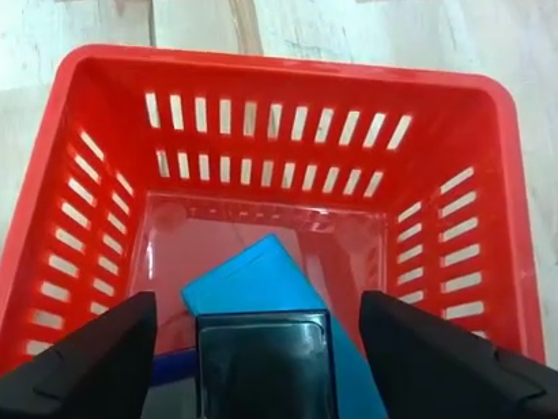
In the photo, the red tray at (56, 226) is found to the left of the gripper.
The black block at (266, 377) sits 1.7 cm from the gripper's fingertips.
